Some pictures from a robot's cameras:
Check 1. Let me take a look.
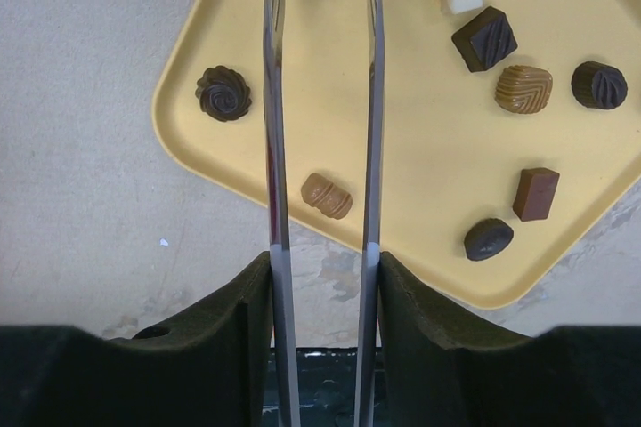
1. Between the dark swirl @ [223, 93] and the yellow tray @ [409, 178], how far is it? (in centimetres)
13.0
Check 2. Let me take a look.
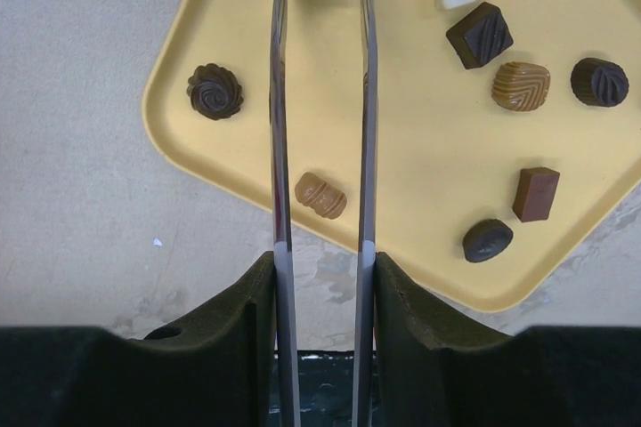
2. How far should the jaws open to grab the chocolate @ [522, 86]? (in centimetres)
3.1
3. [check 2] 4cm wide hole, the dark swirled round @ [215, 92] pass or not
yes
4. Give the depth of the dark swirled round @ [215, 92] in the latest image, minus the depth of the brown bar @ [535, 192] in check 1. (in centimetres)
-6.5
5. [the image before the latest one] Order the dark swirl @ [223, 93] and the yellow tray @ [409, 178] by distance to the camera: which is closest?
dark swirl
